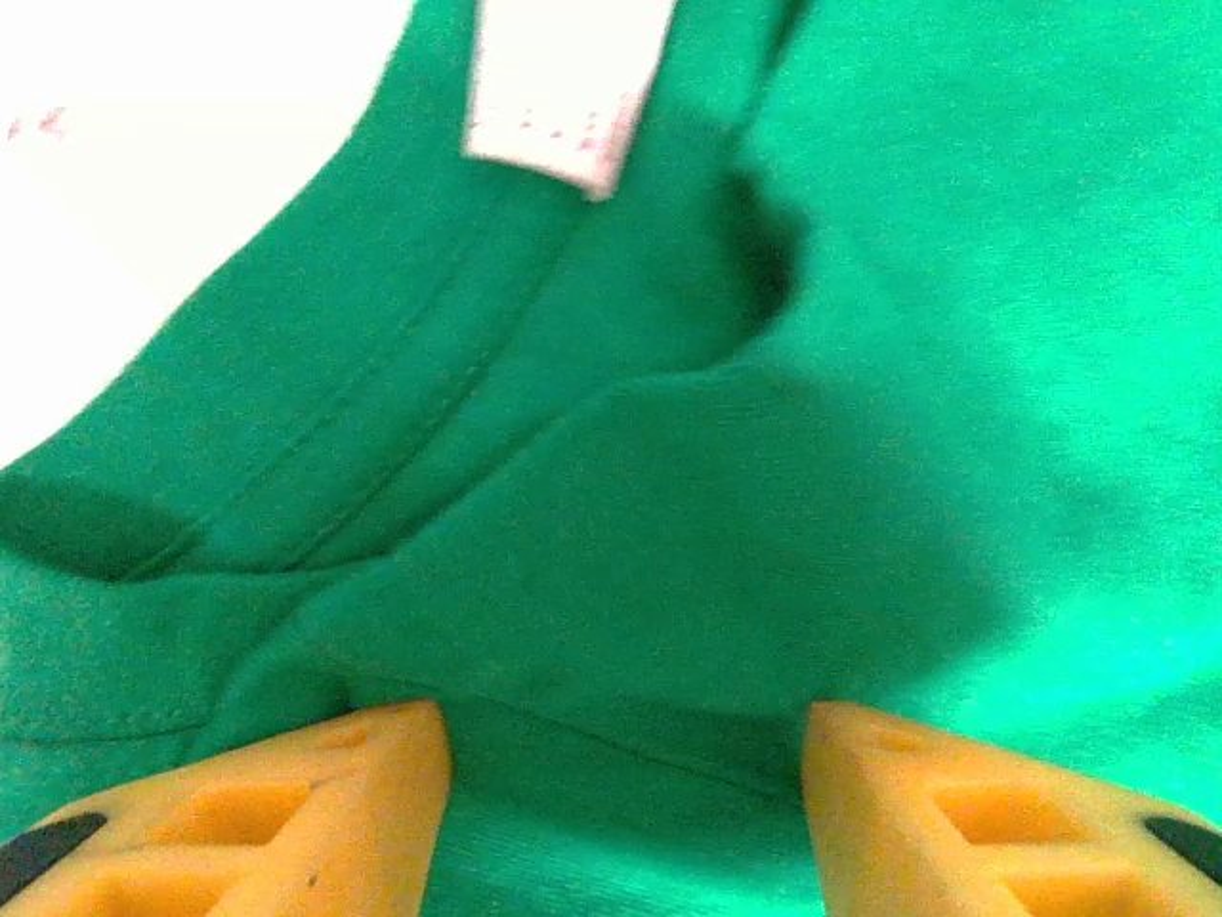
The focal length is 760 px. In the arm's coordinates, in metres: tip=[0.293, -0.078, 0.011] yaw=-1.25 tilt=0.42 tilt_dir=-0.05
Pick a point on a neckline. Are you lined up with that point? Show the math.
Neckline: at (382, 383)
Spot straight below the gripper: (618, 736)
Gap right in the image ≈ -0.028 m
Gap up in the image ≈ 0.044 m
Image right, in the arm's axes = (cos(yaw), sin(yaw)) = (cos(-1.25), sin(-1.25)) = (0.315, -0.949)
Image up, in the arm's axes = (-sin(yaw), cos(yaw)) = (0.949, 0.315)
Move = gap right × image right + gap up × image up = -0.028 × (0.315, -0.949) + 0.044 × (0.949, 0.315) = (0.033, 0.040) m
Goal = tip + move = (0.293, -0.078) + (0.033, 0.040) = (0.326, -0.038) m
Length of the move = √(0.033² + 0.040²) = 0.052 m
Lined up (within 0.02 m)? 0.052 ≥ 0.02, so no
